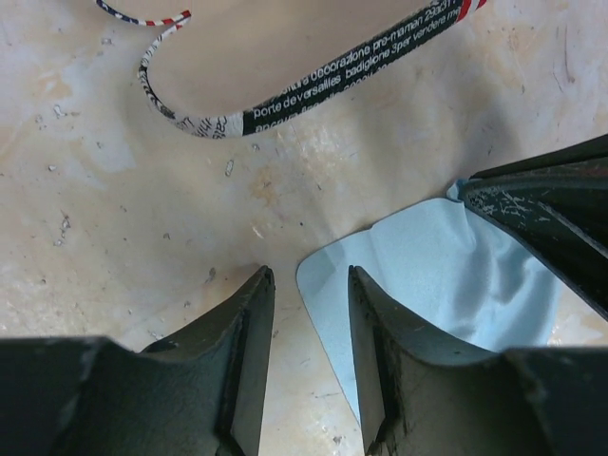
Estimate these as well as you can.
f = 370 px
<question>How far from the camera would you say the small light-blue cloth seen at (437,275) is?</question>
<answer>approx. 7.0 inches</answer>
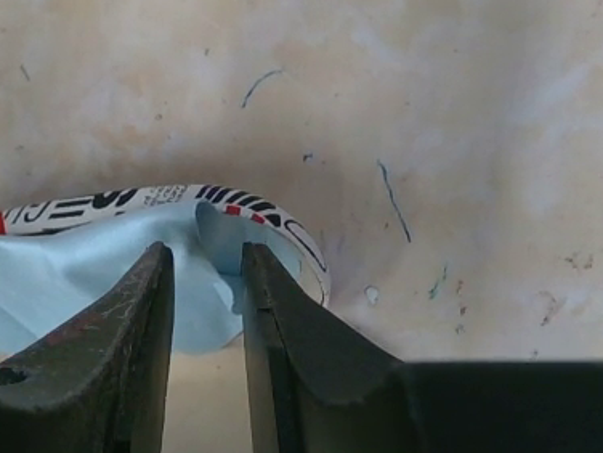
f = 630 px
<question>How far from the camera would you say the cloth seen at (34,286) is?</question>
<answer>approx. 7.0 inches</answer>
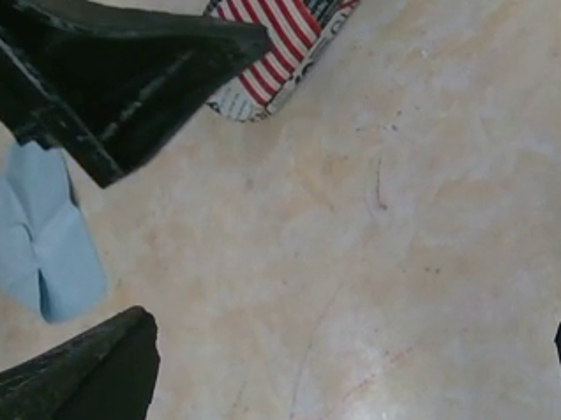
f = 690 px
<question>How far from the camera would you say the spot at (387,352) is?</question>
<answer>approx. 13.7 inches</answer>
